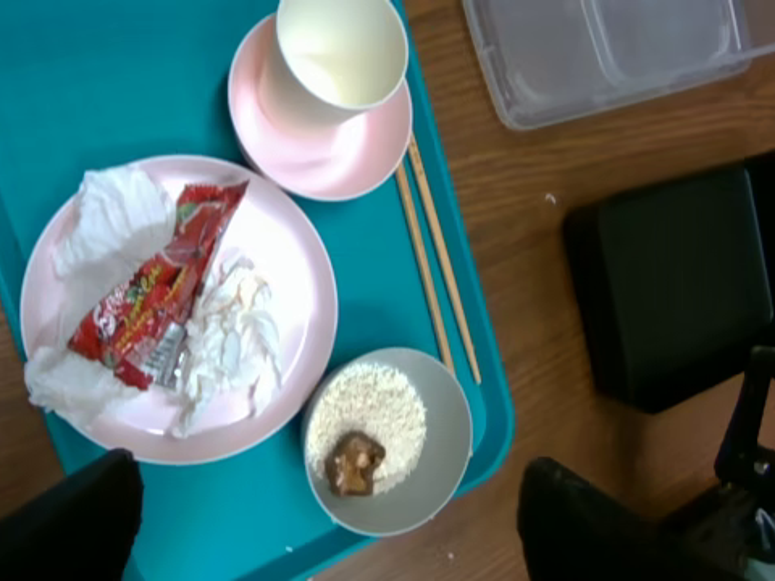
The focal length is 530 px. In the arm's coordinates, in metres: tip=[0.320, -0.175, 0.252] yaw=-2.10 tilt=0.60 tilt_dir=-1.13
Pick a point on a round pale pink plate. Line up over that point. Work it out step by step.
Round pale pink plate: at (272, 236)
Spot straight below the gripper: (191, 361)
Gap right in the picture ≈ 0.054 m
Gap up in the picture ≈ 0.078 m
Picture right, in the arm's axes = (cos(yaw), sin(yaw)) = (cos(-2.10), sin(-2.10)) = (-0.505, -0.863)
Picture up, in the arm's axes = (-sin(yaw), cos(yaw)) = (0.863, -0.505)
Move = gap right × picture right + gap up × picture up = 0.054 × (-0.505, -0.863) + 0.078 × (0.863, -0.505) = (0.040, -0.086) m
Target = tip + move = (0.320, -0.175) + (0.040, -0.086) = (0.360, -0.261) m
Length of the move = √(0.040² + (-0.086)²) = 0.095 m
Lined up already (within 0.02 m)? 0.095 ≥ 0.02, so no
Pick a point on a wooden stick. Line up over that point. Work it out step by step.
Wooden stick: at (439, 241)
Spot straight below the gripper: (191, 361)
Gap right in the picture ≈ 0.185 m
Gap up in the picture ≈ 0.083 m
Picture right, in the arm's axes = (cos(yaw), sin(yaw)) = (cos(-2.10), sin(-2.10)) = (-0.505, -0.863)
Picture up, in the arm's axes = (-sin(yaw), cos(yaw)) = (0.863, -0.505)
Move = gap right × picture right + gap up × picture up = 0.185 × (-0.505, -0.863) + 0.083 × (0.863, -0.505) = (-0.022, -0.202) m
Target = tip + move = (0.320, -0.175) + (-0.022, -0.202) = (0.298, -0.377) m
Length of the move = √((-0.022)² + (-0.202)²) = 0.203 m
Lined up already (within 0.02 m)? 0.203 ≥ 0.02, so no
